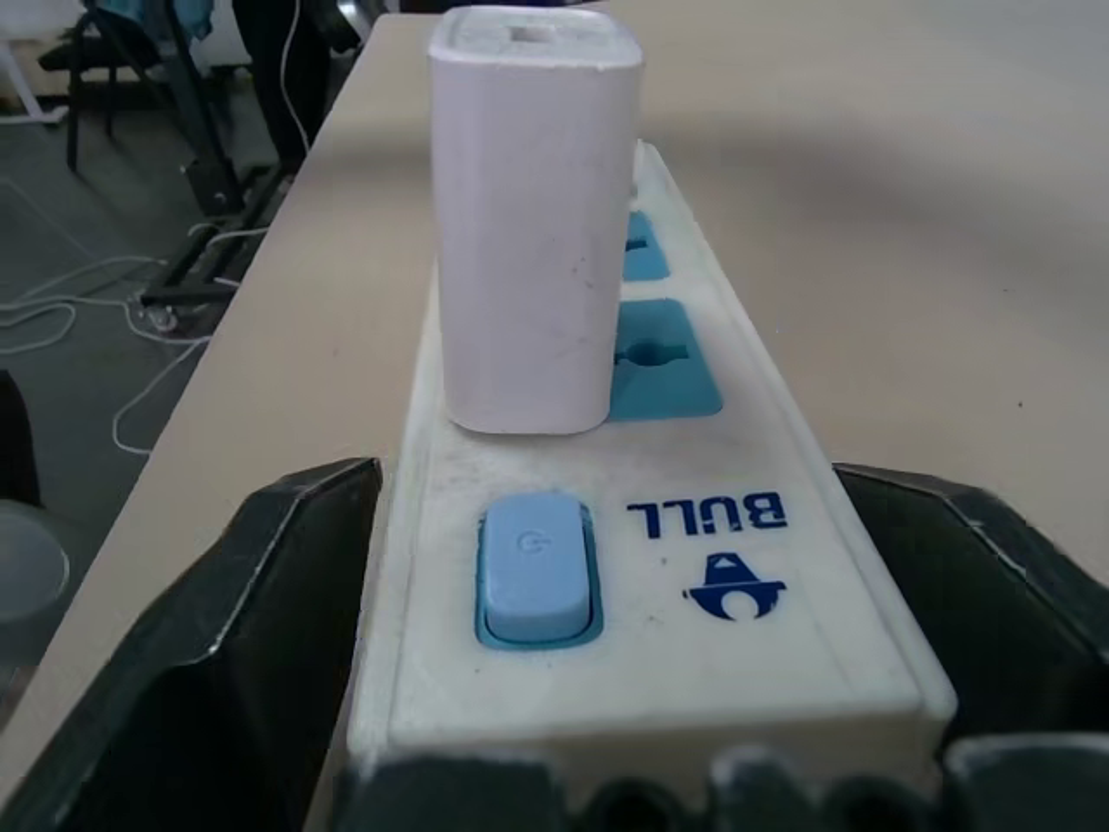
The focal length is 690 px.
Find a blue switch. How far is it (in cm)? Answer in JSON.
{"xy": [536, 564], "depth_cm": 7.1}
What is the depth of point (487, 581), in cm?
6.9
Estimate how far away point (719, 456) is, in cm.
8.5
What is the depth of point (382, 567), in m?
0.075
